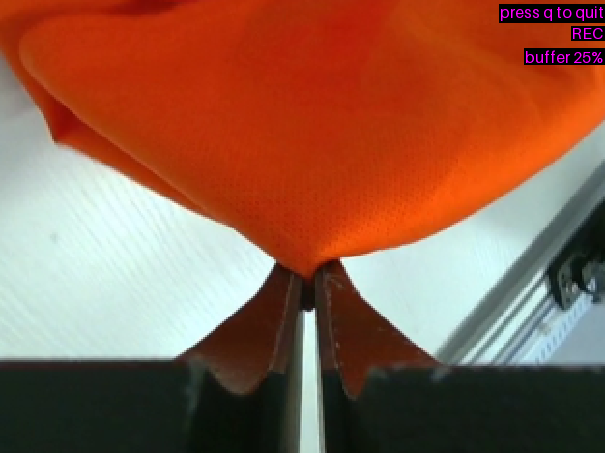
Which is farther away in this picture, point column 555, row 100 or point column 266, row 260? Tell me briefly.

Looks like point column 266, row 260.

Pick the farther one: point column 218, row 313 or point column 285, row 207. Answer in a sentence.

Point column 218, row 313 is further away.

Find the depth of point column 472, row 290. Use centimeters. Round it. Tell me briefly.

Looks like 51 centimeters.

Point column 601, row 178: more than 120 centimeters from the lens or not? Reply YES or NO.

NO.

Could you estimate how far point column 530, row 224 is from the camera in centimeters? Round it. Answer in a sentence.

I'd say 54 centimeters.

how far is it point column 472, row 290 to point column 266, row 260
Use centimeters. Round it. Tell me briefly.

Somewhere around 24 centimeters.

